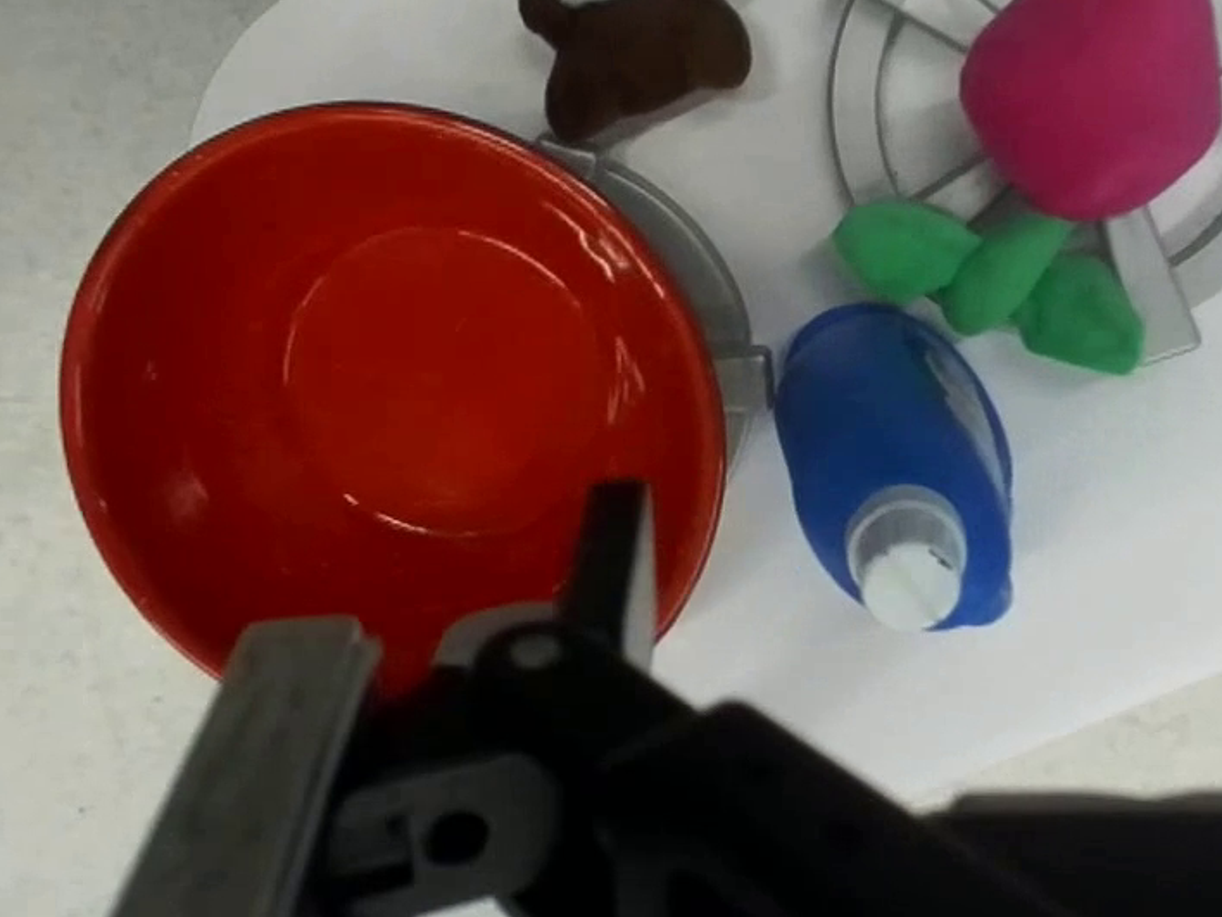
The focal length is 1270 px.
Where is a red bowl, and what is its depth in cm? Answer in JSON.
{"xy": [394, 370], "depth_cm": 35.5}
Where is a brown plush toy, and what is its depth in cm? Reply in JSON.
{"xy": [636, 25], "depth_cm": 32.0}
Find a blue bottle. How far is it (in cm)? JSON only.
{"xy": [886, 429], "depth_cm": 28.7}
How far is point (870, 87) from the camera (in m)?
0.343
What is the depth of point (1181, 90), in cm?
29.4
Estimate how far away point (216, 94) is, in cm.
36.5
